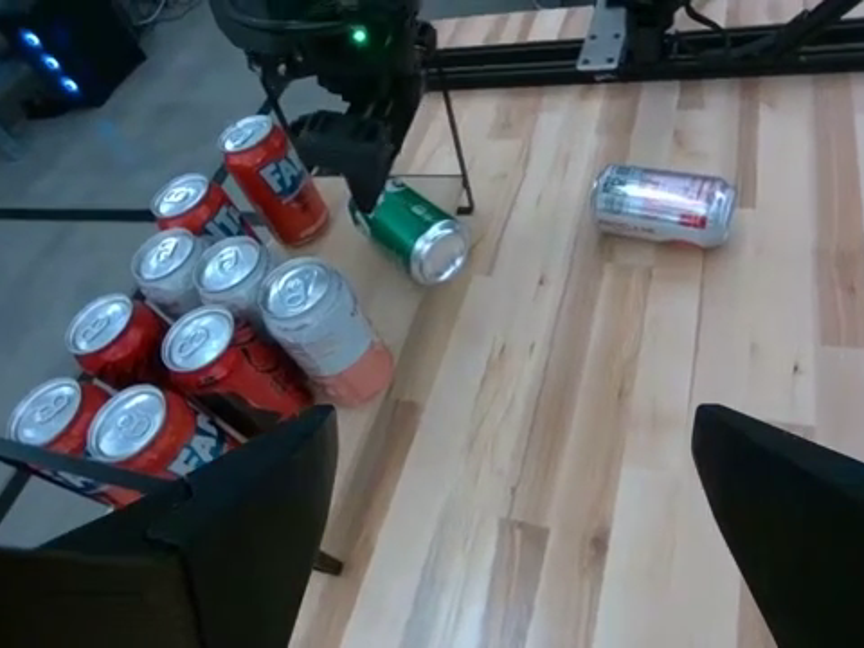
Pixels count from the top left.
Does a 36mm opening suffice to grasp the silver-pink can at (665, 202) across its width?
no

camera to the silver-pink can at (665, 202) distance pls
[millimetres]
524mm

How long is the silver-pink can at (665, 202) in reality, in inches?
4.9in

